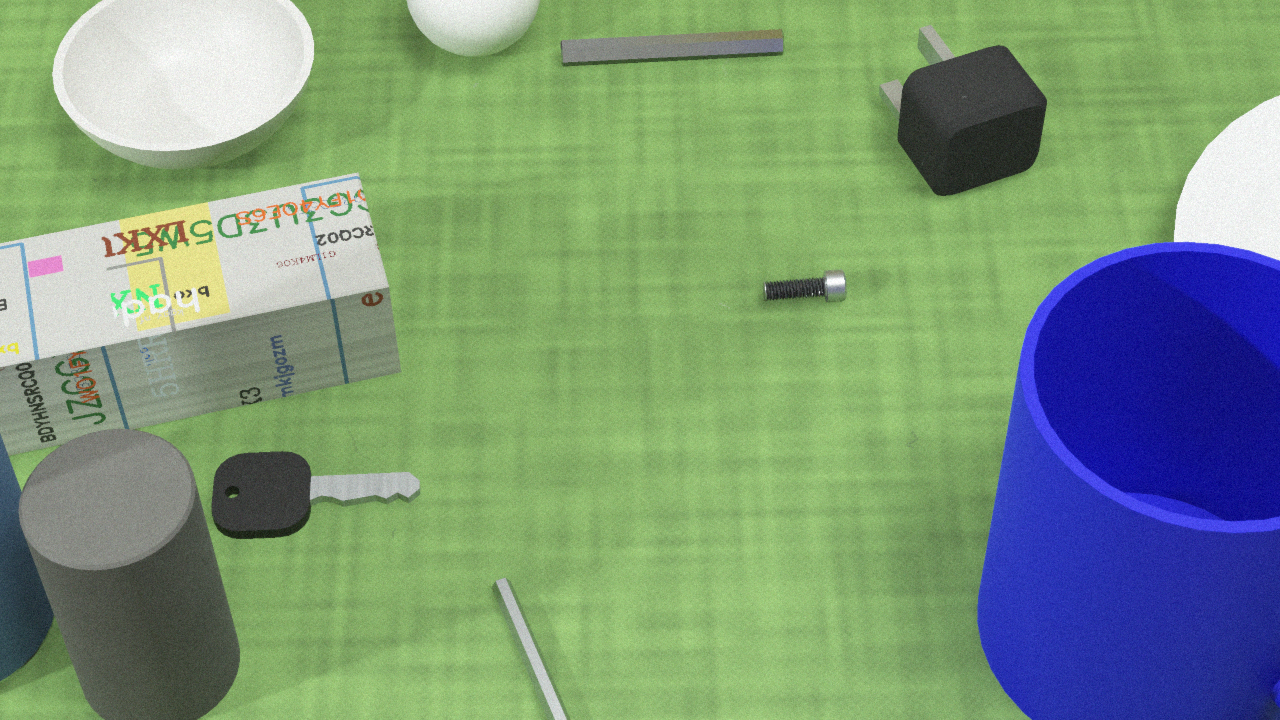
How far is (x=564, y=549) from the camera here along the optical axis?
0.62 meters

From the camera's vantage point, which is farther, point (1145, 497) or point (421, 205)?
point (421, 205)

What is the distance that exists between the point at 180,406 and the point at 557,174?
140 millimetres

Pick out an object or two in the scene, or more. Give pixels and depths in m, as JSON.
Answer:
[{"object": "key", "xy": [291, 493], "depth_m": 0.626}]

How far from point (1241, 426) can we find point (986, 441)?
77 millimetres

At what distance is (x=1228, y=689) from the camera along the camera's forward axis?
1.792ft

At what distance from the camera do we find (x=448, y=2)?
2.333 feet

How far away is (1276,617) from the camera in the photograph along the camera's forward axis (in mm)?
526

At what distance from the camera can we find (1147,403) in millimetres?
592

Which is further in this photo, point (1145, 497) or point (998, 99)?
point (998, 99)

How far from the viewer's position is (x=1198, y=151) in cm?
70.9

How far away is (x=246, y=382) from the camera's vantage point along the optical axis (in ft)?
2.11

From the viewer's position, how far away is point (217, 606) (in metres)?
0.57

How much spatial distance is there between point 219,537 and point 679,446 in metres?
0.13

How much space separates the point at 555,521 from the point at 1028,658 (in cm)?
13.4

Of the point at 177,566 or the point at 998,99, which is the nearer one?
the point at 177,566

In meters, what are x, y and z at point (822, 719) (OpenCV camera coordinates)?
(0.046, 0.091, 0.583)

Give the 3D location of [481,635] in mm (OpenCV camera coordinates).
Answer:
(-41, 72, 600)
